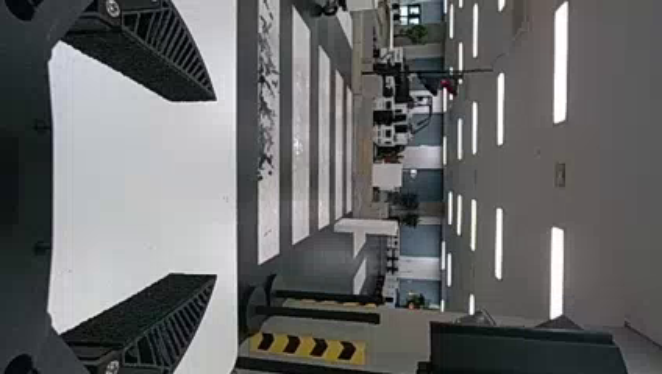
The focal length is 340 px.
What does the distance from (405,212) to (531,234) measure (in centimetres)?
878.1

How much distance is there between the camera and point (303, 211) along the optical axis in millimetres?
3543

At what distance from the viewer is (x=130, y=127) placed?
39.8 centimetres

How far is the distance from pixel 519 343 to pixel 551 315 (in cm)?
299.7

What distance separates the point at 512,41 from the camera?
5.410m

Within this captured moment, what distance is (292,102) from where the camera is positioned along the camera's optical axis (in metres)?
3.154

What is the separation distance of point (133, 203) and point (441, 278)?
1376.8 cm

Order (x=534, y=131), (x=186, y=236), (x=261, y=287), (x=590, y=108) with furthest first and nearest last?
(x=534, y=131) > (x=590, y=108) > (x=261, y=287) > (x=186, y=236)

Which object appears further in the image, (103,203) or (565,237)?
(565,237)

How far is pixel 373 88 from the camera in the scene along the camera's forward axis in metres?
6.722

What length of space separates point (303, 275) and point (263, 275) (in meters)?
1.019

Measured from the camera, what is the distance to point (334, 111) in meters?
4.909

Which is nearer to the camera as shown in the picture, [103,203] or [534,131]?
[103,203]

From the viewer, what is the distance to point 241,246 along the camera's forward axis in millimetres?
2223

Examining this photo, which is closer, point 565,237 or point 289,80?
point 289,80

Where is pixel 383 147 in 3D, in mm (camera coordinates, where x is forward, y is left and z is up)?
(10178, -1407, 1151)

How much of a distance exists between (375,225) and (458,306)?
6.644 meters

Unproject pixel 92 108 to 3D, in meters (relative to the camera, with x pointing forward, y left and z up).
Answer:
(0.350, 0.253, 0.081)

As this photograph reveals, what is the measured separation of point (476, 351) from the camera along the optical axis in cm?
140.6

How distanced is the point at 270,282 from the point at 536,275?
347.4 centimetres

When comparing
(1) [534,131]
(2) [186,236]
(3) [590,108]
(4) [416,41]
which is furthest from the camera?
(4) [416,41]

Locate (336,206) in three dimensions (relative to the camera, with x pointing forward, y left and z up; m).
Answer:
(5.125, -0.003, -0.316)

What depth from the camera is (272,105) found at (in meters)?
2.712
